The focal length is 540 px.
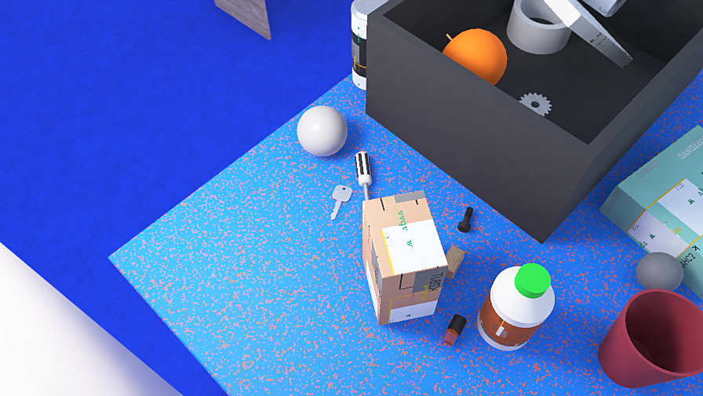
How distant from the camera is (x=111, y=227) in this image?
1723mm

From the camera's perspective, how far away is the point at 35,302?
456 millimetres

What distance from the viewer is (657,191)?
24.54 inches

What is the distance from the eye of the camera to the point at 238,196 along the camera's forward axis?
27.44 inches

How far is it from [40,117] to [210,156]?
2.246 ft

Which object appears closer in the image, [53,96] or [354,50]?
[354,50]

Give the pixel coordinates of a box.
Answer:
(402,256)

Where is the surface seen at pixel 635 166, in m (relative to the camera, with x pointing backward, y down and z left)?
(-0.712, -0.041, -0.376)

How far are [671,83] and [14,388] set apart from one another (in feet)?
2.17

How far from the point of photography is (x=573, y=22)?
1.907 feet

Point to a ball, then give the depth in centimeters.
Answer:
(660, 271), 58.4 centimeters

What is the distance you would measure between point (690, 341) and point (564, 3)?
371 millimetres

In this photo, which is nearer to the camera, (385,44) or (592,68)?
(385,44)

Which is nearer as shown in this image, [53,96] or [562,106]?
[562,106]

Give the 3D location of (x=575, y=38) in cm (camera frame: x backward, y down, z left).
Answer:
(-84.4, -25.0, -35.2)

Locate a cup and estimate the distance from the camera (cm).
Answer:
(656,337), 56.0 cm

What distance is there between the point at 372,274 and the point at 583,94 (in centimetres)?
44.2

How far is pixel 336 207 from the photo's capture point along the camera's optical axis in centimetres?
68.1

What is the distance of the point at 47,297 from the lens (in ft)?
1.74

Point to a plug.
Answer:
(454,329)

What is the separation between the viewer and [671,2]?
751 millimetres
